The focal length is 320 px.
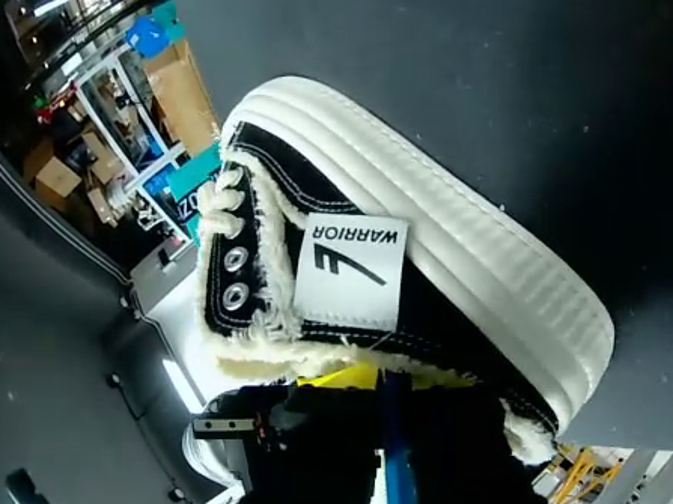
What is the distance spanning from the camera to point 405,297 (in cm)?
9.8

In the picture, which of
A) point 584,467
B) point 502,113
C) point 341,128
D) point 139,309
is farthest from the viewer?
point 139,309

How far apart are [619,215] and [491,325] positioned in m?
0.050

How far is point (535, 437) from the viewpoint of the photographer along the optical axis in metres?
0.074

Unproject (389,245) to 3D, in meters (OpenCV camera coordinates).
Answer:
(0.017, -0.002, 0.101)

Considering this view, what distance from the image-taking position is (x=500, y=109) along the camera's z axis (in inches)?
2.70

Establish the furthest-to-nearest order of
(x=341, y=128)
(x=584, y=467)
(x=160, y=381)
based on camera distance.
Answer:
(x=160, y=381) > (x=584, y=467) > (x=341, y=128)

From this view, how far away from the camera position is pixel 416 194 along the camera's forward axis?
10.7 cm

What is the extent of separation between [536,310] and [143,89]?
8.765 feet

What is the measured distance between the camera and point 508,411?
78 mm

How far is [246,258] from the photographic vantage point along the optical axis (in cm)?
12.5

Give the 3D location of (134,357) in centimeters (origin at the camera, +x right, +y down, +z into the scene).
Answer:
(-205.2, 105.5, 257.4)

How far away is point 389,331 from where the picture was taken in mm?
94

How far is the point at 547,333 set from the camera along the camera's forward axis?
78mm

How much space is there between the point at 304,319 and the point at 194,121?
3.059 ft

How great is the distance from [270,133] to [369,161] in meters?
0.056

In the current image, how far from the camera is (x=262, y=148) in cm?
14.3

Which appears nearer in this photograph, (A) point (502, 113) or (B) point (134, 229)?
(A) point (502, 113)

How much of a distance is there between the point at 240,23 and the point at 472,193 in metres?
0.197

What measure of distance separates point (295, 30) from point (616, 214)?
151 mm

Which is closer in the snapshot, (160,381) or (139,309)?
(160,381)

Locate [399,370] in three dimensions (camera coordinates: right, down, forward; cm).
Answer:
(1.8, 3.7, 9.1)
